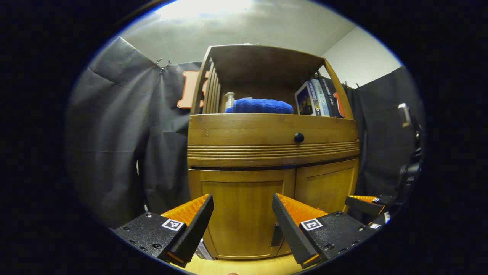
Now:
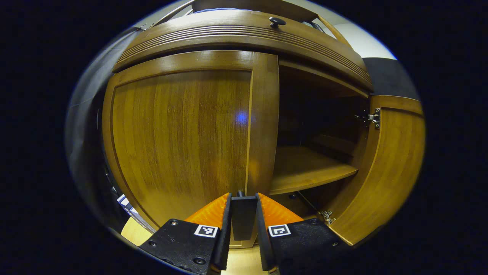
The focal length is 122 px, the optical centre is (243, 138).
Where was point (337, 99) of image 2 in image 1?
hidden
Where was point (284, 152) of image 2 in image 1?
hidden
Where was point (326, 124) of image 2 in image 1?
hidden
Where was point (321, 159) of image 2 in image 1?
hidden
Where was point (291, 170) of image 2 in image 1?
hidden
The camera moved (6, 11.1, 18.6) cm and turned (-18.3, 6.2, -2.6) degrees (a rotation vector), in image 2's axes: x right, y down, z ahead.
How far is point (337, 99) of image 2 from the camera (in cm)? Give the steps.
Match in image 1: hidden, so can't triangulate
Depth ≈ 25.5 cm
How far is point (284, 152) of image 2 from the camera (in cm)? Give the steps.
Match in image 1: hidden, so can't triangulate
Depth ≈ 36.5 cm
